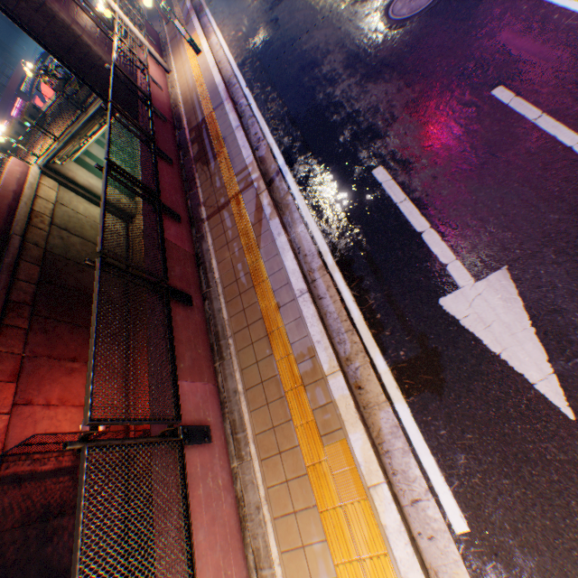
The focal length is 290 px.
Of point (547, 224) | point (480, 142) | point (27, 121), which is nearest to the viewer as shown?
point (547, 224)

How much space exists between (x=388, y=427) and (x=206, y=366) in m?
3.02

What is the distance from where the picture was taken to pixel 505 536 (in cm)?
288

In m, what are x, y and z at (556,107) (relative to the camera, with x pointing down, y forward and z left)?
(-2.57, 4.10, -3.80)

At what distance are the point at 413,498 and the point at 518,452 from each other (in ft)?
4.08

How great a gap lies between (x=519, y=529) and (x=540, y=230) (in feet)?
11.0

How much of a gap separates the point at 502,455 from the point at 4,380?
15445 mm

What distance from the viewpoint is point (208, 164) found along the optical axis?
308 inches

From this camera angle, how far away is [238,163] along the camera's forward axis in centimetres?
714

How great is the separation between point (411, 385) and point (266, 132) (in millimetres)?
6740

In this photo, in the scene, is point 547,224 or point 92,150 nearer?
point 547,224

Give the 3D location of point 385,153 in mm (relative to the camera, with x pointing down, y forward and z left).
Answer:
(-2495, 5305, -1765)

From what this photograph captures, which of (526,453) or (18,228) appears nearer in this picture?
(526,453)

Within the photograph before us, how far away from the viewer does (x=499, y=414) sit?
3.23 meters

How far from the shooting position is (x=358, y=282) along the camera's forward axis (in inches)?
183

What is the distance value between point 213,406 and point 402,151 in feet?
17.8

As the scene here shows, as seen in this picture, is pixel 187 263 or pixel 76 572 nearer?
pixel 76 572

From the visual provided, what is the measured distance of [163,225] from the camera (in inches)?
223

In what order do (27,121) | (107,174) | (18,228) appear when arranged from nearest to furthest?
(107,174) → (18,228) → (27,121)

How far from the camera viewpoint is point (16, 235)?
14047mm

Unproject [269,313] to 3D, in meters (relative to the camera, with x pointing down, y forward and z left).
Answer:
(0.43, 5.03, 0.34)

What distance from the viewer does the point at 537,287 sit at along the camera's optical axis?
3.47m

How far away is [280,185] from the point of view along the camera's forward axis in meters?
6.39
